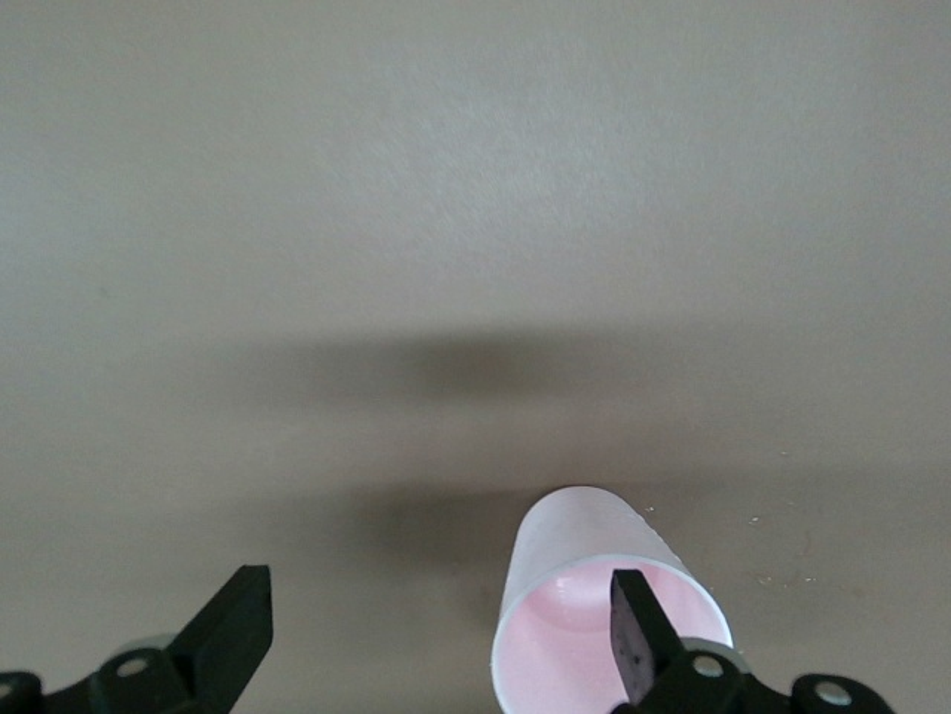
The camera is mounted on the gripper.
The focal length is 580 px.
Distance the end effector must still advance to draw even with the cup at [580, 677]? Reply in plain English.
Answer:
The remaining forward travel before the fingers are even with the cup at [580, 677] is 5.1 centimetres.
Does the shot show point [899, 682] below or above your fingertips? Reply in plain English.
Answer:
Point [899, 682] appears below the fingertips in the shot.
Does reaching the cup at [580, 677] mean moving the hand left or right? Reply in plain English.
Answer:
To reach the cup at [580, 677], the hand has to go right.
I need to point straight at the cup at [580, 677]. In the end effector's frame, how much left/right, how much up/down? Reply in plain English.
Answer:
To line the gripper up with the cup at [580, 677] in its own frame, it should move 4.9 centimetres to the right and 6.4 centimetres down.
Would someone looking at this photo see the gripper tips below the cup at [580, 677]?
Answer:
No.
